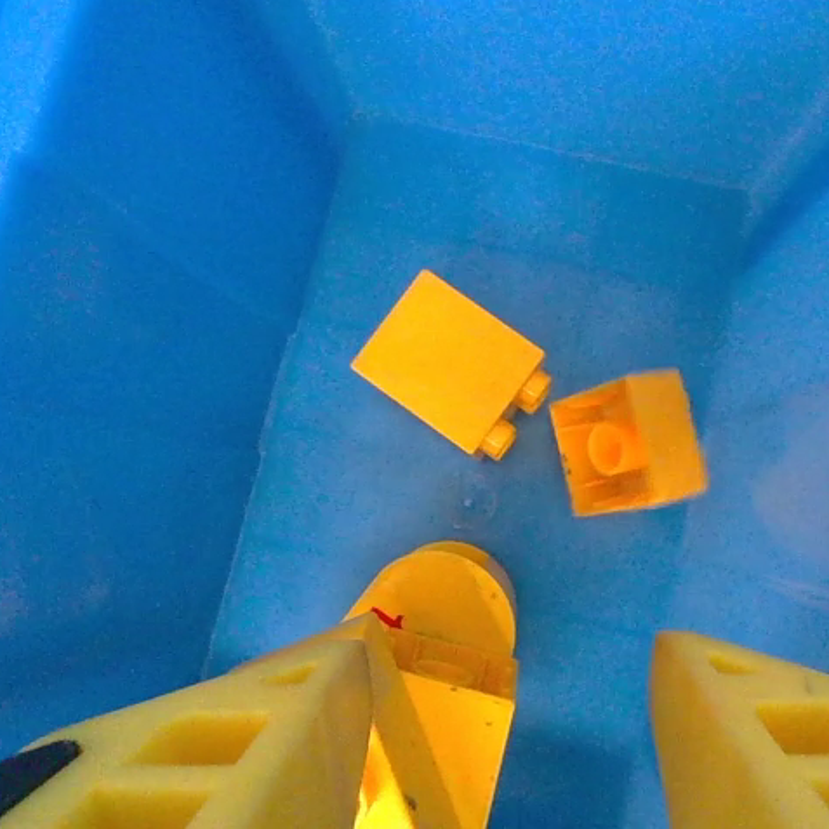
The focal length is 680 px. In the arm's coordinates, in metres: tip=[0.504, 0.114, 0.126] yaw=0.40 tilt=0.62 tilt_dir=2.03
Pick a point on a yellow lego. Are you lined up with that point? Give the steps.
Yellow lego: pixel (442, 623)
Going straight down, the gripper lands at: (522, 615)
Error right in the picture ≈ -0.018 m
Error up in the picture ≈ -0.002 m
Picture right, in the arm's axes = (cos(yaw), sin(yaw)) = (cos(0.40), sin(0.40)) = (0.921, 0.389)
Picture up, in the arm's axes = (-sin(yaw), cos(yaw)) = (-0.389, 0.921)
Move = error right × picture right + error up × picture up = -0.018 × (0.921, 0.389) + (-0.002) × (-0.389, 0.921) = (-0.016, -0.009) m
New position = tip + move = (0.504, 0.114) + (-0.016, -0.009) = (0.488, 0.105) m
Length of the move = √((-0.016)² + (-0.009)²) = 0.018 m
Lined up (within 0.02 m)? 0.018 < 0.02, so yes
